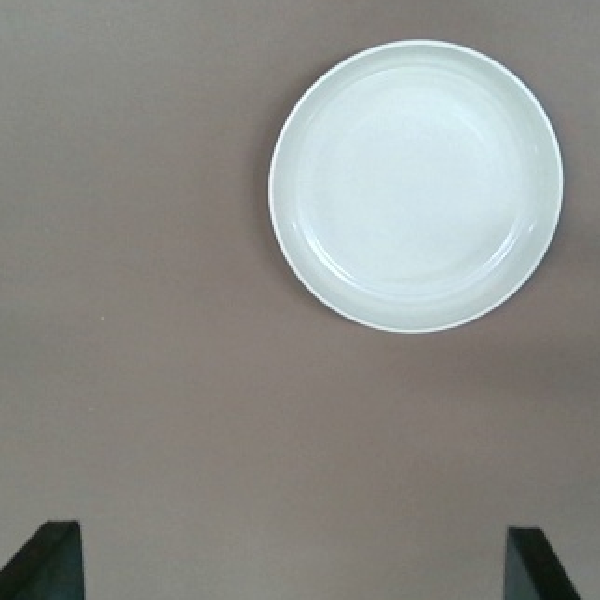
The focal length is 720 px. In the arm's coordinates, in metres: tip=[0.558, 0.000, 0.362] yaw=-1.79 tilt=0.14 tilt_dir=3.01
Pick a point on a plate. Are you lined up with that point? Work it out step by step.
Plate: pixel (414, 176)
Spot straight below the gripper: (319, 237)
Offset right in the image ≈ 0.067 m
Offset up in the image ≈ 0.041 m
Image right, in the arm's axes = (cos(yaw), sin(yaw)) = (cos(-1.79), sin(-1.79)) = (-0.217, -0.976)
Image up, in the arm's axes = (-sin(yaw), cos(yaw)) = (0.976, -0.217)
Move = offset right * image right + offset up * image up = 0.067 * (-0.217, -0.976) + 0.041 * (0.976, -0.217) = (0.025, -0.074) m
Goal = tip + move = (0.558, 0.000) + (0.025, -0.074) = (0.583, -0.074) m
Length of the move = sqrt(0.025^2 + (-0.074)^2) = 0.078 m
Lined up (within 0.02 m)? 0.078 >= 0.02, so no
